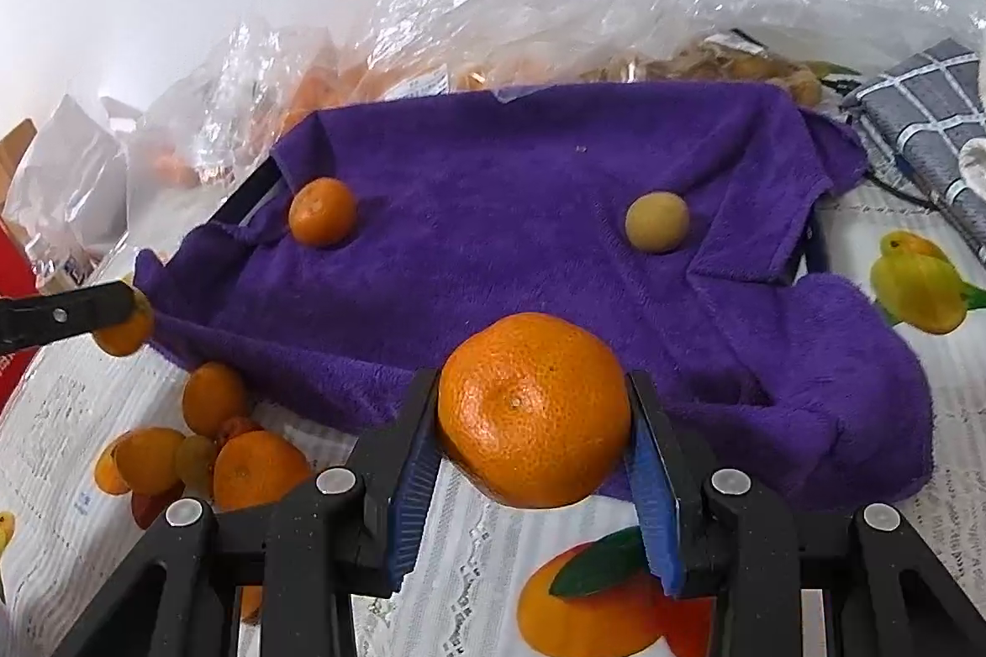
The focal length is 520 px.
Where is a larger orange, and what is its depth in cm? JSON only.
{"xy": [534, 409], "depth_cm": 9.3}
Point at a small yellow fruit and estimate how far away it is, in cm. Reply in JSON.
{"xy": [660, 216], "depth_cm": 21.2}
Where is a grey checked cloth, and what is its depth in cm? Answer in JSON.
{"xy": [917, 113], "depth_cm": 21.1}
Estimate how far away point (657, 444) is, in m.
0.088
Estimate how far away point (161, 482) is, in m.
0.169
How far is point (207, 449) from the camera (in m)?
0.173
